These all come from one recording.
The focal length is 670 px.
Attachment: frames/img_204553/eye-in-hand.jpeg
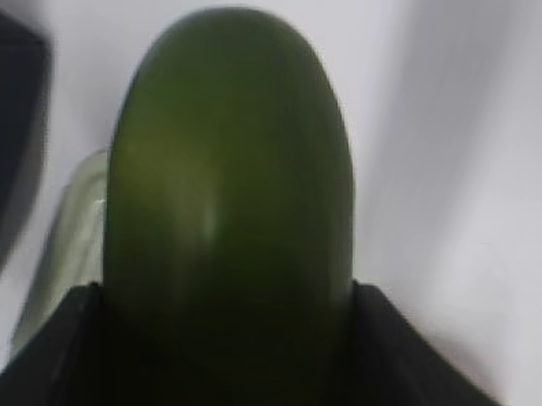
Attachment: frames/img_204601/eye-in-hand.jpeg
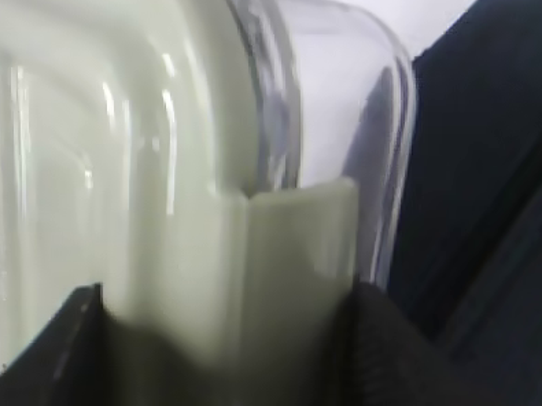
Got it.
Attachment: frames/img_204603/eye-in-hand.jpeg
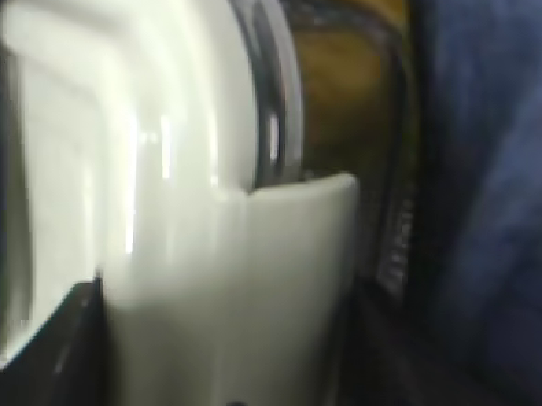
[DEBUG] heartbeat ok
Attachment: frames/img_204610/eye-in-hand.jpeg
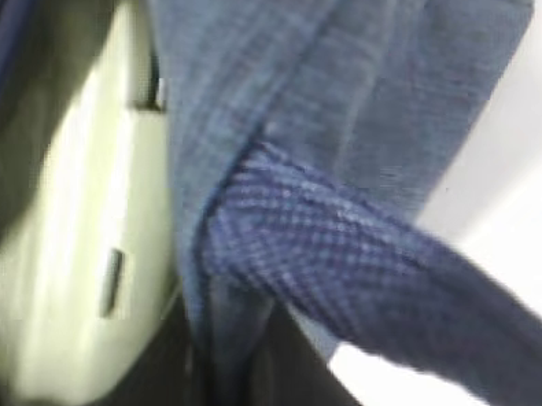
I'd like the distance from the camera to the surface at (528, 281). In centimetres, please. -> 24.2 centimetres
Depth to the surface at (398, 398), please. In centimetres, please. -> 25.9 centimetres
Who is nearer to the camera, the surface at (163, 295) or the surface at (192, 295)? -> the surface at (192, 295)
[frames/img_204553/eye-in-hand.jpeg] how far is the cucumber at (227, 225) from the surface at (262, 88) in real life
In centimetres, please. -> 2.0 centimetres
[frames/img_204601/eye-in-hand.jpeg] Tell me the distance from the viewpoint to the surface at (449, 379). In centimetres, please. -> 8.7 centimetres
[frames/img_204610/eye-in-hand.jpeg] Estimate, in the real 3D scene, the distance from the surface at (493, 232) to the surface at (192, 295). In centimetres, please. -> 17.1 centimetres
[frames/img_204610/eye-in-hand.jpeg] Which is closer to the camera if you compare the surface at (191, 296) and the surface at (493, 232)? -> the surface at (191, 296)
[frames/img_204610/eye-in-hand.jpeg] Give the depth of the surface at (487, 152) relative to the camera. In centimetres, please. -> 24.5 centimetres
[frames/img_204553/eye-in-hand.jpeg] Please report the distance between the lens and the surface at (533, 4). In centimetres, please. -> 30.0 centimetres
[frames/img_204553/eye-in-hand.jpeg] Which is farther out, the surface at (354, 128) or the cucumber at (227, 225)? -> the surface at (354, 128)
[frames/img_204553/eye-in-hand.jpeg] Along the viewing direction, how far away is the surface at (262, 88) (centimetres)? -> 9.4 centimetres
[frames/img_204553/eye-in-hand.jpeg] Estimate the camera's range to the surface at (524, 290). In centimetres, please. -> 30.6 centimetres
